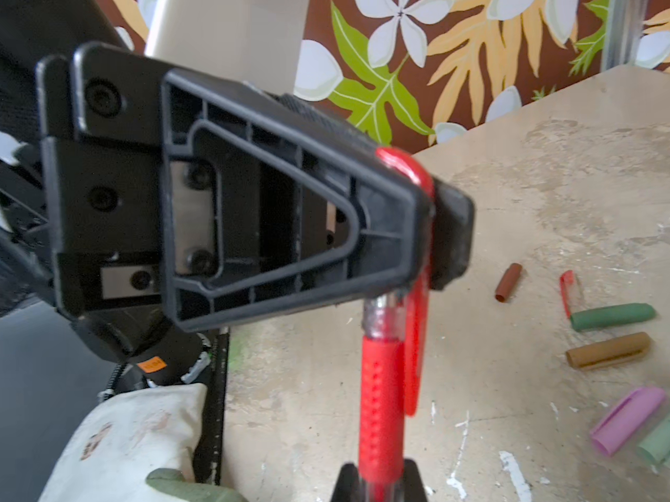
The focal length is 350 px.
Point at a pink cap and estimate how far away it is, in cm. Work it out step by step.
Position in the image: (643, 400)
Edges: (596, 448), (653, 387)
Size in the image = √((653 - 596)² + (448 - 387)²) = 83 px
Physical size ≈ 5.6 cm
Depth = focal length × physical size / size in the image = 350 × 5.6 / 83 = 23.6 cm
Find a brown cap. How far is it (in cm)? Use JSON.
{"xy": [510, 278], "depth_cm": 34.1}
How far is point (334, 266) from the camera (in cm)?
7.4
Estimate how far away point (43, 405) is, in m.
0.43
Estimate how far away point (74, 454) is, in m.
0.32
